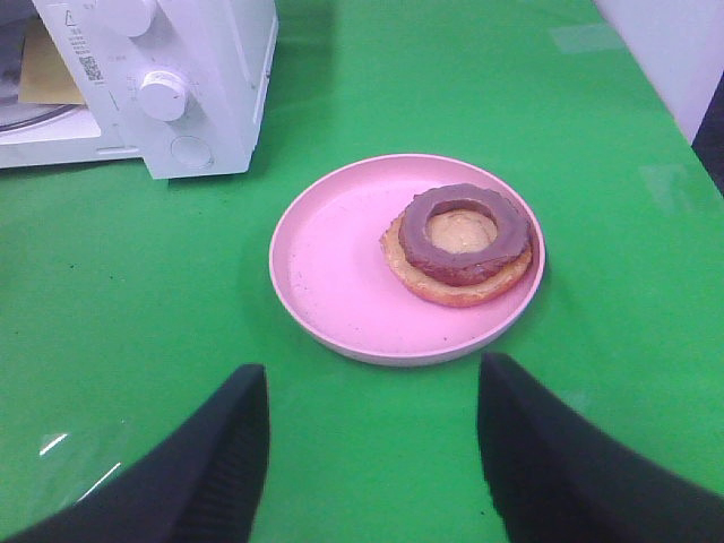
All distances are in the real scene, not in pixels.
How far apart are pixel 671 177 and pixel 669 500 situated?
51.4cm

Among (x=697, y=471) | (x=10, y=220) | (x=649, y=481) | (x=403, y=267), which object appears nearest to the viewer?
(x=649, y=481)

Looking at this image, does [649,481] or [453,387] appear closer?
[649,481]

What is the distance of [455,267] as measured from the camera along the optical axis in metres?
0.41

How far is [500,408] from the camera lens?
0.10 meters

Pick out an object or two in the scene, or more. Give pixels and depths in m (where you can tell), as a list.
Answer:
- pink plate [341, 273]: 0.460 m
- dark brown ring [464, 238]

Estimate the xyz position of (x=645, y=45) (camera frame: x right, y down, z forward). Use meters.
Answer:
(0.304, -0.221, 0.614)

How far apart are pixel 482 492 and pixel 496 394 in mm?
280

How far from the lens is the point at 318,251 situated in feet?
1.56

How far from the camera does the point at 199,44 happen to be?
42.8 centimetres

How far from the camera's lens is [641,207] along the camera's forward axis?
1.614 ft

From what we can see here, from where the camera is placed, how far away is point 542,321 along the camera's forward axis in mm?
427

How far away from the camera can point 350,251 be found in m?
0.47

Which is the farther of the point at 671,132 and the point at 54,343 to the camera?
the point at 671,132

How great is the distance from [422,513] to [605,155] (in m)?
0.37

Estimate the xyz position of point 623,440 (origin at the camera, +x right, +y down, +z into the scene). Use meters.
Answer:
(0.167, 0.121, 0.366)

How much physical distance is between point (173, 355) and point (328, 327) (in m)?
0.12

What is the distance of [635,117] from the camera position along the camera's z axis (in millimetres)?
569
